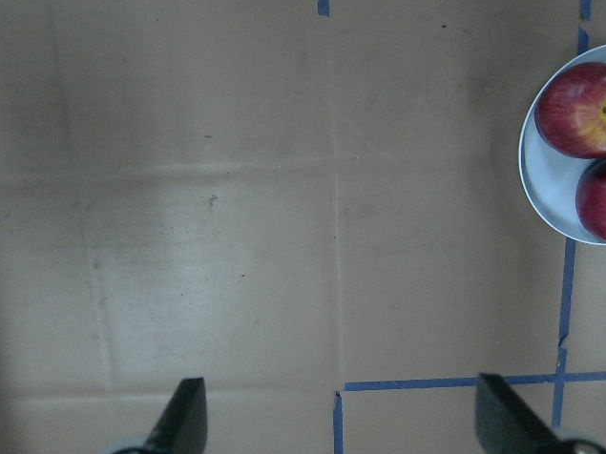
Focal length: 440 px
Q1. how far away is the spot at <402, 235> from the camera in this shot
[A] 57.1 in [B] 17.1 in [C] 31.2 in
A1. [B]

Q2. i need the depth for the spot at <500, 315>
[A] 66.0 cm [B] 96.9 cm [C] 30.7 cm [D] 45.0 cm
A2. [D]

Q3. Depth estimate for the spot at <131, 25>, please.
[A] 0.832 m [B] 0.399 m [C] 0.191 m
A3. [B]

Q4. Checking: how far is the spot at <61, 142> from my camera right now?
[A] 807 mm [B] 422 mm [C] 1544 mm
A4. [B]

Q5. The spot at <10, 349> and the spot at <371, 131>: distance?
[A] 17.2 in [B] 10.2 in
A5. [A]

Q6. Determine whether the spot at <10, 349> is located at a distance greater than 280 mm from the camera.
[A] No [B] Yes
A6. [B]

